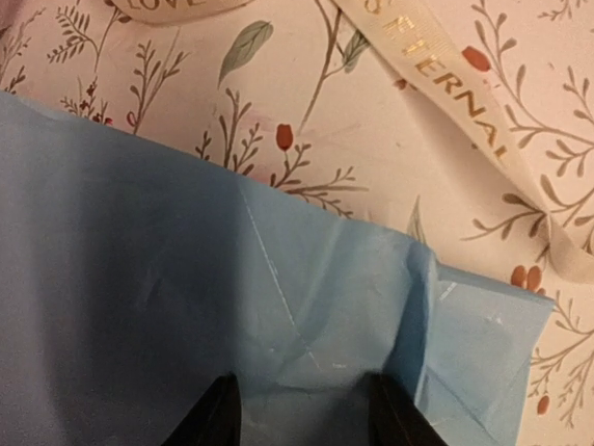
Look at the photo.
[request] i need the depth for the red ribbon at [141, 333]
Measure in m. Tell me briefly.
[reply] No red ribbon in view, so I can't say.
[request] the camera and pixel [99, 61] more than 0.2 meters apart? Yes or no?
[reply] no
